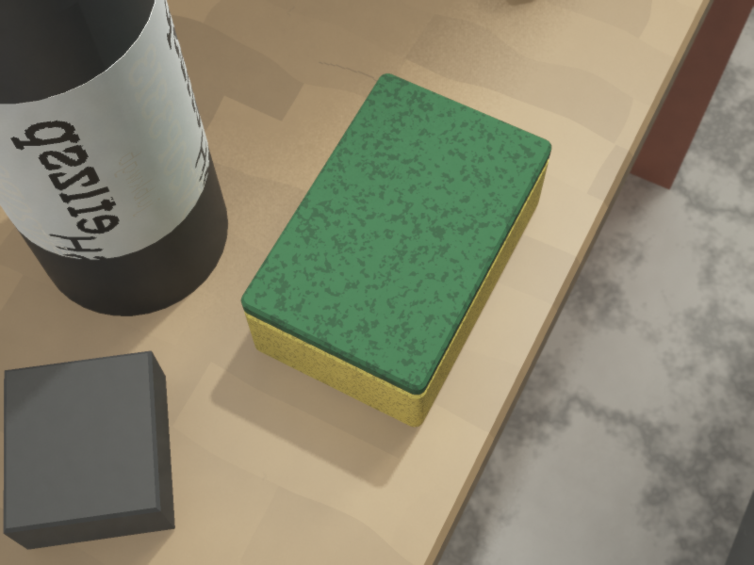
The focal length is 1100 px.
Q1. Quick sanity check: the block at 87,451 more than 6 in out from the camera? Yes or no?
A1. yes

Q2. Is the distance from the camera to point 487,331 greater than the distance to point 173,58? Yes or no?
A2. yes

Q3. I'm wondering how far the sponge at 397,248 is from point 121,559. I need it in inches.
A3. about 4.6 in

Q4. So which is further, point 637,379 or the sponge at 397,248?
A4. point 637,379

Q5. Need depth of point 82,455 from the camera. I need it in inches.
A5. about 11.6 in

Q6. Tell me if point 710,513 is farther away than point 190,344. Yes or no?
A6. yes

